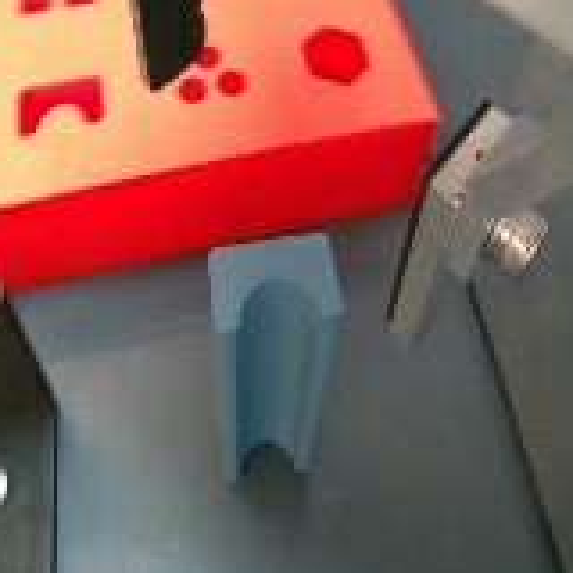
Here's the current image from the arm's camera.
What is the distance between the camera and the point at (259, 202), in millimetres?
The depth of the point at (259, 202) is 284 mm.
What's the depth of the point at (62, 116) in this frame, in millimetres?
In camera coordinates, the point at (62, 116) has a depth of 263 mm.
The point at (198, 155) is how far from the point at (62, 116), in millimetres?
The point at (62, 116) and the point at (198, 155) sit about 70 mm from each other.
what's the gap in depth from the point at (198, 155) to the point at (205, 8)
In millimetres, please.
Along the optical axis, the point at (205, 8) is offset behind the point at (198, 155) by 46 mm.
